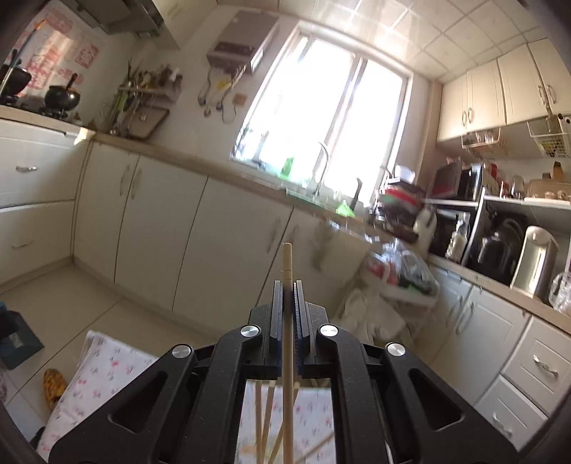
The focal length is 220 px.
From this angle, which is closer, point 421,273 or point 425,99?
point 421,273

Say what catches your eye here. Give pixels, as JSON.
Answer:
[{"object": "desk", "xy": [106, 359]}]

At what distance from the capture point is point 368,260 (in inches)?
31.87

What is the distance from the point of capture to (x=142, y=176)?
81.0 centimetres

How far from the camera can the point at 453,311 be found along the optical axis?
2.203 feet

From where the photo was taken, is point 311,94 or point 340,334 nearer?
point 340,334

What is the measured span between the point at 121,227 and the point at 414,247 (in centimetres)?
140.5

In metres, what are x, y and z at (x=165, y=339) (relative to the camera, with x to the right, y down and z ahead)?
(-0.536, 0.488, 0.806)

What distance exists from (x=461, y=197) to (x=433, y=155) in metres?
0.534

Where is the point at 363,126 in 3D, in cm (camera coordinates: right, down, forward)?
(61.3, -81.0, 147.0)

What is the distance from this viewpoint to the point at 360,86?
1.420m

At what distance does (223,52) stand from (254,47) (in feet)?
0.672

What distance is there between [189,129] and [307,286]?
4.066 ft

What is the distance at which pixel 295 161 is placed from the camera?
1448 millimetres

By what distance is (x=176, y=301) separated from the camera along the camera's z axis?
0.914 metres

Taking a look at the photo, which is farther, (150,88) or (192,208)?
(150,88)

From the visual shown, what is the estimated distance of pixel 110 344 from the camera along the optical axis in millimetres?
251

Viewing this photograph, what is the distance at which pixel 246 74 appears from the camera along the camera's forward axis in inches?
48.97
